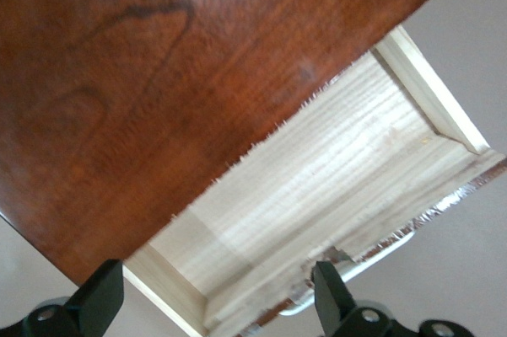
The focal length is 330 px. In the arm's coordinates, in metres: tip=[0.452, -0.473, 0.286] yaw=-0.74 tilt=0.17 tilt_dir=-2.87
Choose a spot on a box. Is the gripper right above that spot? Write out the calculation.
Box: at (136, 74)
Spot straight below the gripper: (244, 176)
Gap right in the picture ≈ -0.066 m
Gap up in the picture ≈ 0.102 m
Picture right, in the arm's axes = (cos(yaw), sin(yaw)) = (cos(-0.74), sin(-0.74)) = (0.738, -0.674)
Picture up, in the arm's axes = (-sin(yaw), cos(yaw)) = (0.674, 0.738)
Move = gap right × picture right + gap up × picture up = -0.066 × (0.738, -0.674) + 0.102 × (0.674, 0.738) = (0.020, 0.120) m
Target = tip + move = (0.452, -0.473) + (0.020, 0.120) = (0.472, -0.353) m
Distance to move = √(0.020² + 0.120²) = 0.122 m
Lined up (within 0.02 m)? 0.122 ≥ 0.02, so no
